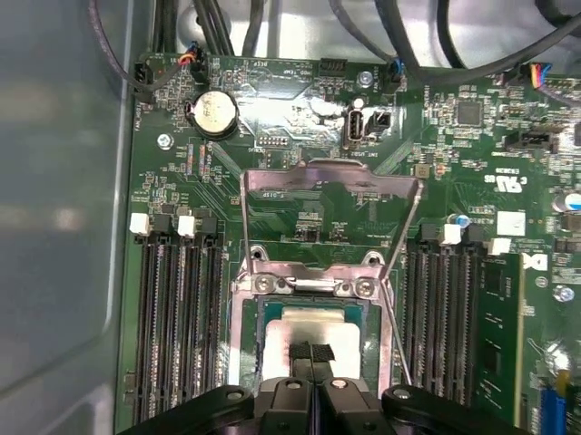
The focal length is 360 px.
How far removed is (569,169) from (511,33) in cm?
7.9

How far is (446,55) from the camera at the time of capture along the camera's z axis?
0.18m

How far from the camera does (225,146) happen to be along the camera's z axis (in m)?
0.17

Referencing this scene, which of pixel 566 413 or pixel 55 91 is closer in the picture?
pixel 55 91

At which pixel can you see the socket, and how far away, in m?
(242, 350), 0.168 m

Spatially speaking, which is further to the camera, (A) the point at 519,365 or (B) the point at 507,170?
(B) the point at 507,170

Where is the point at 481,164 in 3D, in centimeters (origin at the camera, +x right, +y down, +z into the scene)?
(9.3, -2.8, 17.4)

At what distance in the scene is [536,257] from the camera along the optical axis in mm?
173

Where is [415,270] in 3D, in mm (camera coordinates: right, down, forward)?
(59, 23, 170)

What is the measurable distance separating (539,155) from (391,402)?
14.5 cm

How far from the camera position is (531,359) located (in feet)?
0.56

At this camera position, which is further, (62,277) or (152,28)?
(152,28)

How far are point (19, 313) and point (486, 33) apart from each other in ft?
0.79

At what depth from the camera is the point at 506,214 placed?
173 mm

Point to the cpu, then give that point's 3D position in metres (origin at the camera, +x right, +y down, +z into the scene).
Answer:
[339,332], at (0.023, 0.050, 0.163)

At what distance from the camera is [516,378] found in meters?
0.14

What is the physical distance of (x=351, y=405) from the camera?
0.10m

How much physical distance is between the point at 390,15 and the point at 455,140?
7.3cm

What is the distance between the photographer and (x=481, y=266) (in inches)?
6.49
